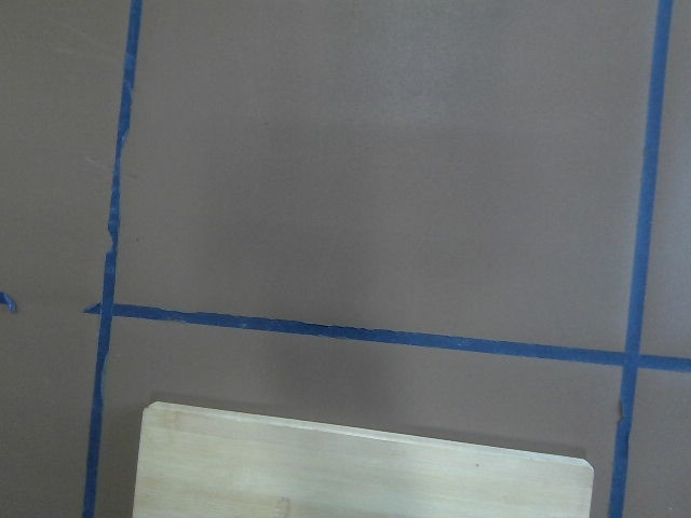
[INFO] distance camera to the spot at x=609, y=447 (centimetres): 36.6
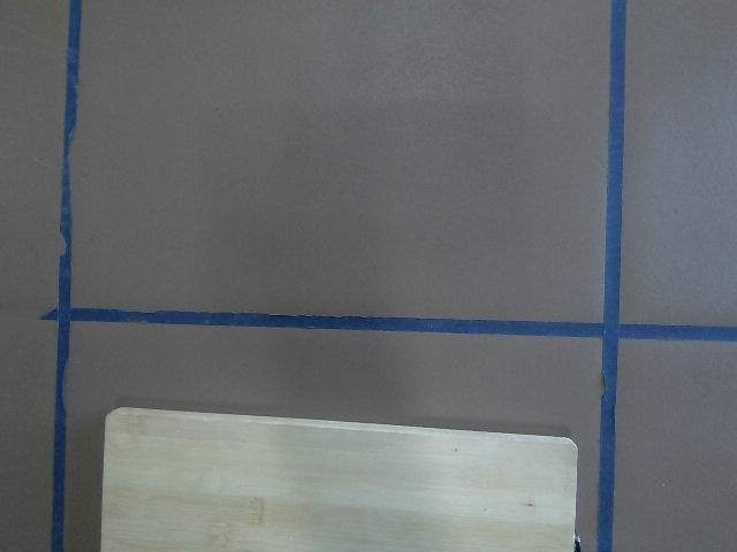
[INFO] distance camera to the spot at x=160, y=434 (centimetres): 38.5
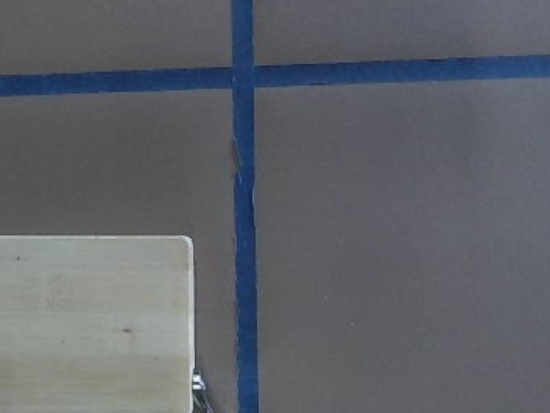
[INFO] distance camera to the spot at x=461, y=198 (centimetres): 34.6
